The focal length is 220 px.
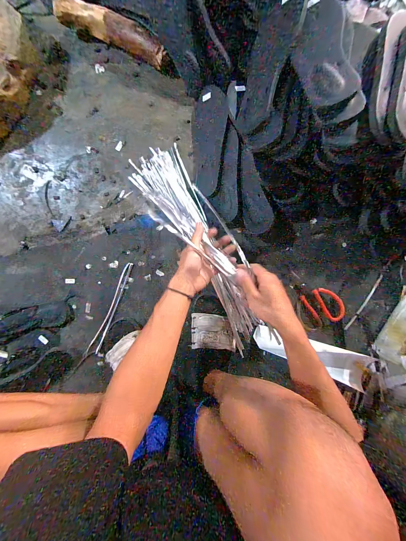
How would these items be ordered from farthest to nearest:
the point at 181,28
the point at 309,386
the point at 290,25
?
the point at 181,28, the point at 290,25, the point at 309,386

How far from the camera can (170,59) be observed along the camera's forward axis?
1.736 ft

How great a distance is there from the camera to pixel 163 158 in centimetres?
56.2

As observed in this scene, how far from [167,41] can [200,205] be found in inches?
15.17

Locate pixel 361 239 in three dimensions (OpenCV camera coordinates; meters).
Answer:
(0.388, -0.076, 0.535)

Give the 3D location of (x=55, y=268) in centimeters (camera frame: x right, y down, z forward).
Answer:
(-38.4, -0.5, 57.1)

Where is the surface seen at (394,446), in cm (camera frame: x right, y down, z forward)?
(42.4, 39.0, 48.4)

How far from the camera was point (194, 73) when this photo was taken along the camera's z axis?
52.5 cm

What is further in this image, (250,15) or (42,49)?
(42,49)

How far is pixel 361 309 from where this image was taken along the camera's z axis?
1.834ft

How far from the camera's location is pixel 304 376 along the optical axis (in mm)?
345

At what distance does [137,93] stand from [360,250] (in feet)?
2.27

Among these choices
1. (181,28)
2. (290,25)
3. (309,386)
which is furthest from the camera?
(181,28)

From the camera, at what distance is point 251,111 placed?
18.30 inches

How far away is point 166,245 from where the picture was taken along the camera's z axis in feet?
1.86

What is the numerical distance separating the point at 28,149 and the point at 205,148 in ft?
1.49

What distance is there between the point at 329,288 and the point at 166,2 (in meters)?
0.76

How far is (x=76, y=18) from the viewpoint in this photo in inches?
20.24

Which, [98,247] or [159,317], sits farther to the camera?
[98,247]

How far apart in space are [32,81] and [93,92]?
13.7cm

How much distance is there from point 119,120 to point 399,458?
103.1 centimetres

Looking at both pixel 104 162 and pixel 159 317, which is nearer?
pixel 159 317

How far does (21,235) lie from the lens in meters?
0.57
